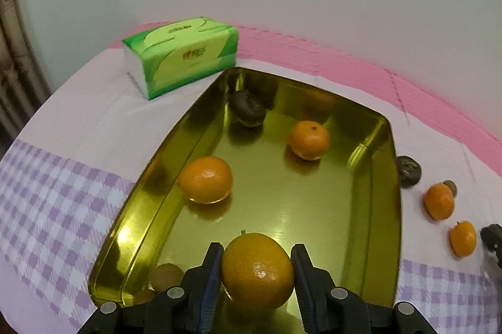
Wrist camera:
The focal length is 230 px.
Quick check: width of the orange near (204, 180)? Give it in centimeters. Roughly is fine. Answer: 4 cm
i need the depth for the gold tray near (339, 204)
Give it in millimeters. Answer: 197 mm
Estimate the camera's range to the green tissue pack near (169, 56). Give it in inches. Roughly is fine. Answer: 8 in
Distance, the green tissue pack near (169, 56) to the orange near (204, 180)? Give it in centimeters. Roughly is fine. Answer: 17 cm
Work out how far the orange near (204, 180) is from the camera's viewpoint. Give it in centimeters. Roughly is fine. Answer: 16 cm
